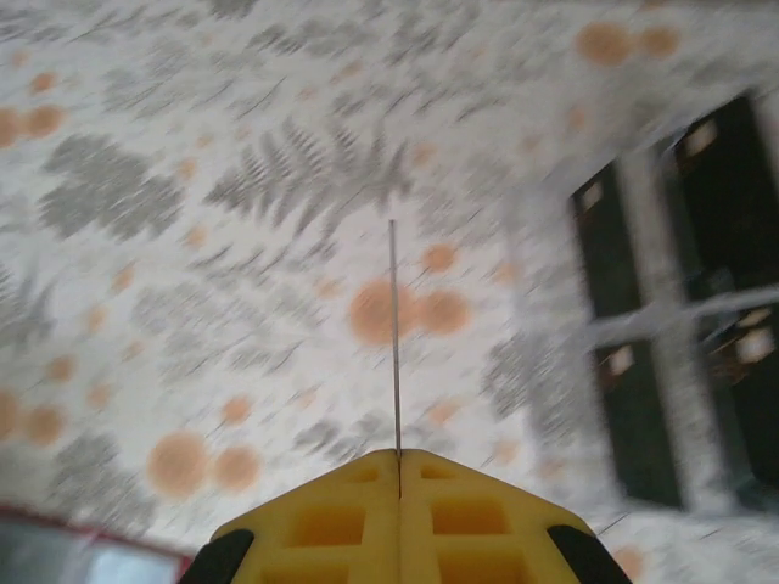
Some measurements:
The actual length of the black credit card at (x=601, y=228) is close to 85 mm.
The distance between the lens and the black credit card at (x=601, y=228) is 283 mm.
